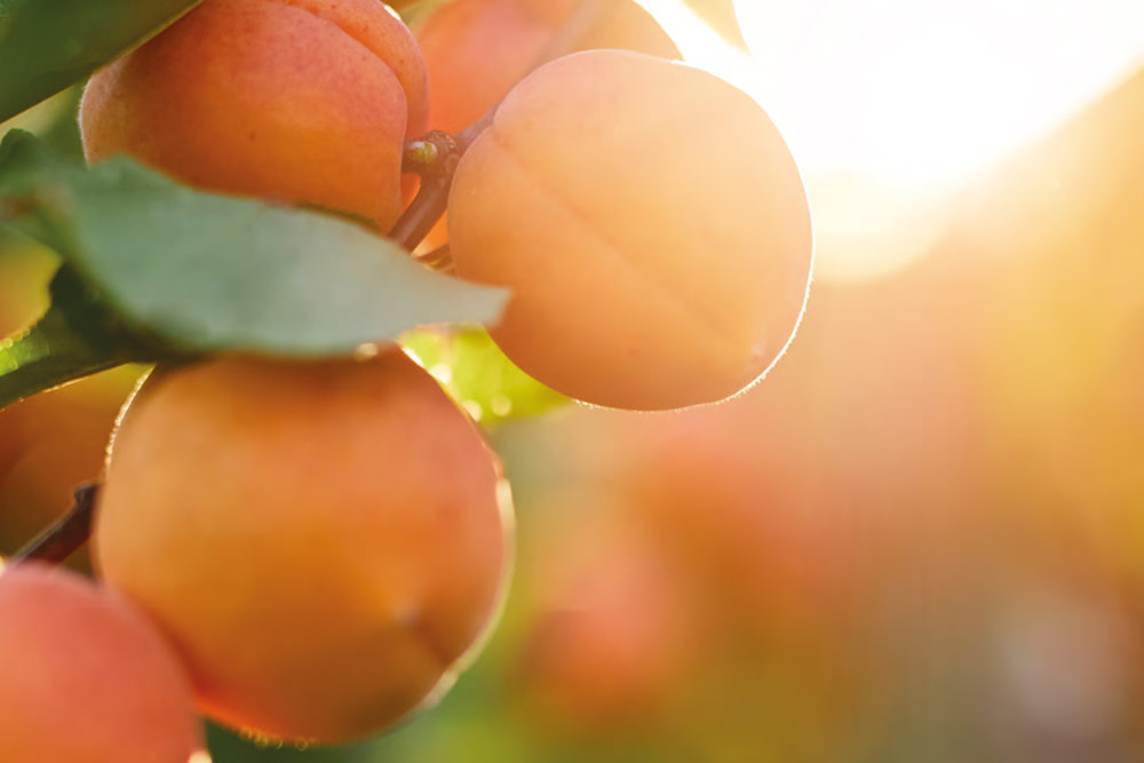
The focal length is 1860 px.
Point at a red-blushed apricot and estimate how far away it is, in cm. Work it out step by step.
Position in the image: (307, 538)
Edge pixels: (118, 431), (478, 637)
Span in the image = √((478 − 118)² + (637 − 431)²) = 415 px
Real span ≈ 4.8 cm
Distance = focal length × real span ÷ span in the image = 1860 × 4.8 ÷ 415 = 21.5 cm
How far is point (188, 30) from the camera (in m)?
0.239
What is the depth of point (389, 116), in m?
0.245
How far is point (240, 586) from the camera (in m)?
0.211
